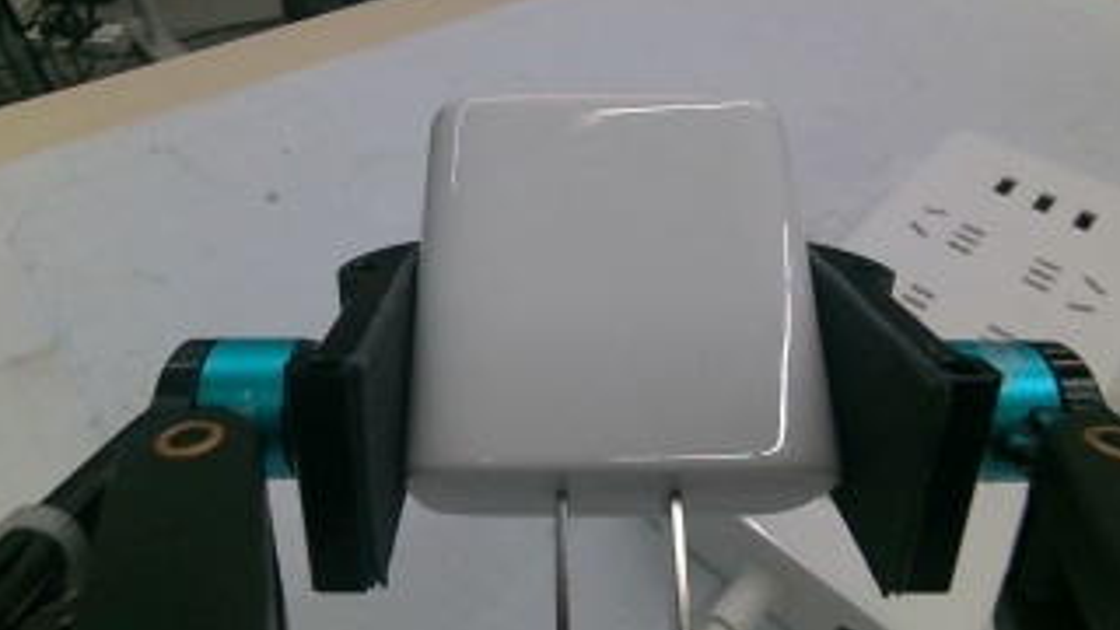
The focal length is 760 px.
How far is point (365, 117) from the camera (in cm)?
36.3
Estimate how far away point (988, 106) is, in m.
0.378
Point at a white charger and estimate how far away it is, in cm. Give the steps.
Position in the image: (617, 397)
Endpoints: (414, 369), (824, 369)
Size in the image = 824 - 414 = 410 px
Physical size: about 4.8 cm
Distance = focal length * physical size / size in the image = 760 * 4.8 / 410 = 8.9 cm
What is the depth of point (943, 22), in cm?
44.3
